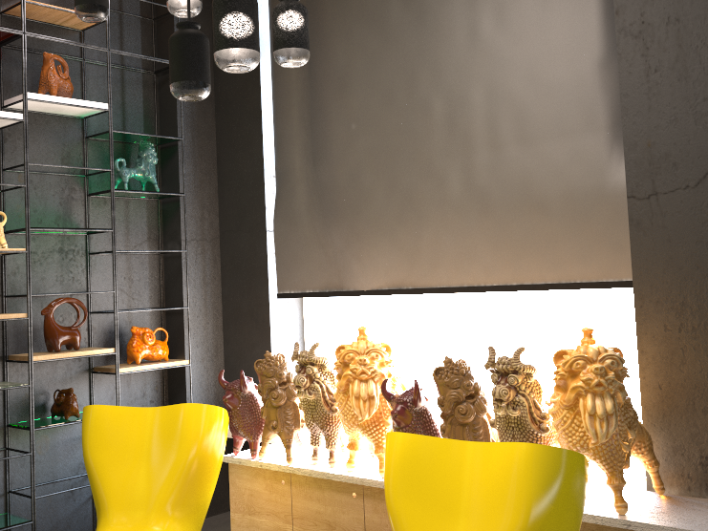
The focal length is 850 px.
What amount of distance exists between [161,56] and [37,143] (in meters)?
1.02

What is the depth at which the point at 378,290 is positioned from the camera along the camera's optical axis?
4469mm

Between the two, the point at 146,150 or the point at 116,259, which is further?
the point at 146,150

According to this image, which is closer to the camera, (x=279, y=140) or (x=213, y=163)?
(x=279, y=140)

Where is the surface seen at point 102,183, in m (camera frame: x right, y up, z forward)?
(-1.47, 0.48, 4.92)

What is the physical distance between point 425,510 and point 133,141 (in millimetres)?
3244

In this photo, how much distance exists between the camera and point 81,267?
4.80m

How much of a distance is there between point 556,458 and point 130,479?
1.98 meters

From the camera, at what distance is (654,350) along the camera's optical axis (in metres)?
3.28

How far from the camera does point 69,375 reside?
15.5 feet

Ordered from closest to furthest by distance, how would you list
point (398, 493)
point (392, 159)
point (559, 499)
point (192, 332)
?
1. point (559, 499)
2. point (398, 493)
3. point (392, 159)
4. point (192, 332)

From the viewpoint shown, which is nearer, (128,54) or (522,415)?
(522,415)

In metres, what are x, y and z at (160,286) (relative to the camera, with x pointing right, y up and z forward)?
(-1.19, -0.13, 5.20)

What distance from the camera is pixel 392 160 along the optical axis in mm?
4392

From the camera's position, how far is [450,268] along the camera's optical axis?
13.7 ft

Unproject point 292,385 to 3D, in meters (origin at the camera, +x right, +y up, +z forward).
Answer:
(-0.29, -0.58, 4.10)

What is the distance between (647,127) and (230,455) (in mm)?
2549

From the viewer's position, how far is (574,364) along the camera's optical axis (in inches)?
117

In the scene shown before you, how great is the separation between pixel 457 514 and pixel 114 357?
290 centimetres

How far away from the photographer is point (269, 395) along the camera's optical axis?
4058 mm

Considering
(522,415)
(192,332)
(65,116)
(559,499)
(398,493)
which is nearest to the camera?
(559,499)

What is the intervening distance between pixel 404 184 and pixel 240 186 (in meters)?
1.29

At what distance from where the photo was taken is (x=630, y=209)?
3326 millimetres
